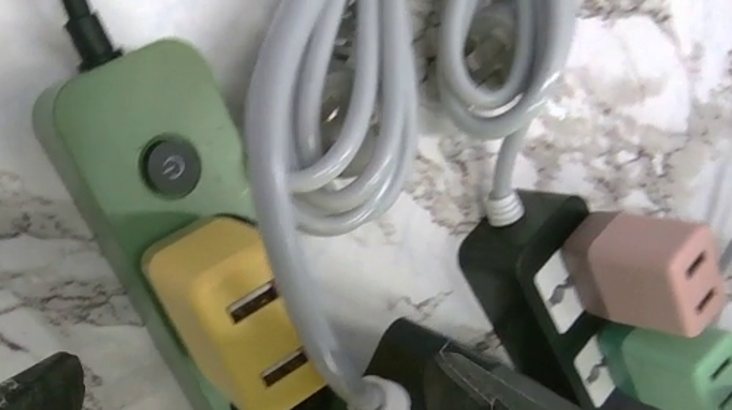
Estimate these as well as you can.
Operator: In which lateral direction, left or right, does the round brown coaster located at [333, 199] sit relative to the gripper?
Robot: No round brown coaster visible.
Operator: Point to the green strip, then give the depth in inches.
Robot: [118, 107], 6.5 inches
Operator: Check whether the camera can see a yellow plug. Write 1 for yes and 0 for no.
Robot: 1
